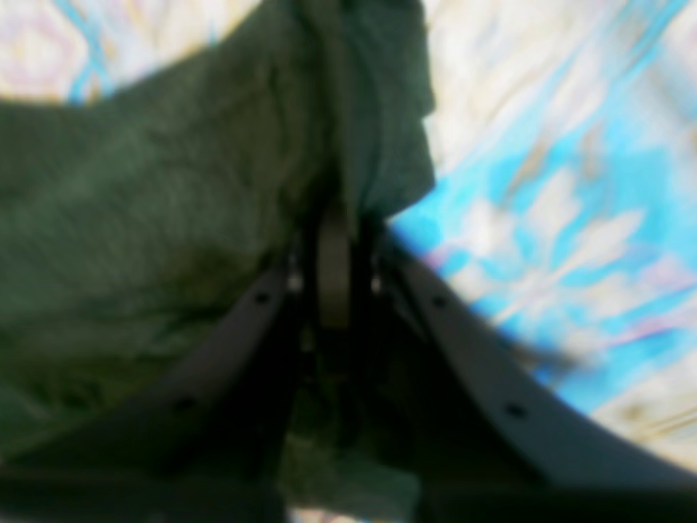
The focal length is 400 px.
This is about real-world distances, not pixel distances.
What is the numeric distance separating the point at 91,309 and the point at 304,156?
0.10 metres

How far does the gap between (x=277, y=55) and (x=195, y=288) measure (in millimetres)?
80

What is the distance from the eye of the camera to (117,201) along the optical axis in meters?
0.13

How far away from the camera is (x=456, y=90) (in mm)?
119

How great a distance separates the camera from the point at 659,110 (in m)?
0.11

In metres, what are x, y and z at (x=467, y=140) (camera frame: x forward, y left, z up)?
(0.122, -0.037, 0.037)

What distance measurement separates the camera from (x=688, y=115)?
0.11 meters

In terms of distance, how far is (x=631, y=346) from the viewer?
132mm

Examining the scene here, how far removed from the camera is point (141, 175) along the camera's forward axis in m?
0.13

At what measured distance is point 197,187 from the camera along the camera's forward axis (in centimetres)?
12.9

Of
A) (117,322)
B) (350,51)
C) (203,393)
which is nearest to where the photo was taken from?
(203,393)

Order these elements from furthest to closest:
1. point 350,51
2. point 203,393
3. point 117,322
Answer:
point 117,322, point 350,51, point 203,393

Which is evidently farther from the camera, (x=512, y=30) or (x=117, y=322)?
(x=117, y=322)

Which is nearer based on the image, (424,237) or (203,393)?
(203,393)

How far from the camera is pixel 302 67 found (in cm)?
11.4

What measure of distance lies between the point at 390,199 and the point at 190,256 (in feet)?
0.23

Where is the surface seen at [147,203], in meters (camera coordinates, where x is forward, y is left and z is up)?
(0.131, 0.067, 0.019)

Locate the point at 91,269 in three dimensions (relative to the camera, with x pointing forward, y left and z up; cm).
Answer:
(14.0, 9.1, -0.3)

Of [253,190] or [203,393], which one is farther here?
[253,190]

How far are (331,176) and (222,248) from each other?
0.145 ft

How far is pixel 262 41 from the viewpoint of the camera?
0.11 m

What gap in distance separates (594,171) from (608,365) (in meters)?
0.07

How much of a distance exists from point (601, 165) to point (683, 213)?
1.14 inches
